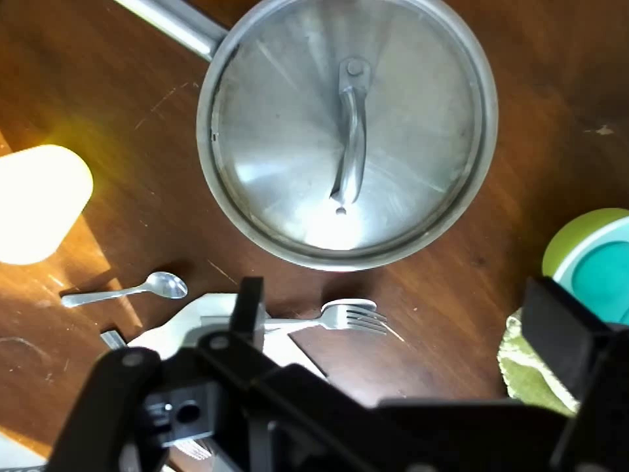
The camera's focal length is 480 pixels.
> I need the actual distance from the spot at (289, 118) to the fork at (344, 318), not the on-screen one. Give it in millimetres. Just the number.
232
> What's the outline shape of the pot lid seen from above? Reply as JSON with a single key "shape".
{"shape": "round"}
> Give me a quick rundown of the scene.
The camera looks down at a brown wooden table with kitchen items on it, and the dark gripper covers part of the bottom of the view. A lidded metal pot sits at the top, with metal cutlery and something white and flat below it. There's a bright, overexposed object on the left, and a green and teal round item with a green cloth near it on the right.
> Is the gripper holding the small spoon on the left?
No, the small spoon is lying on the table.
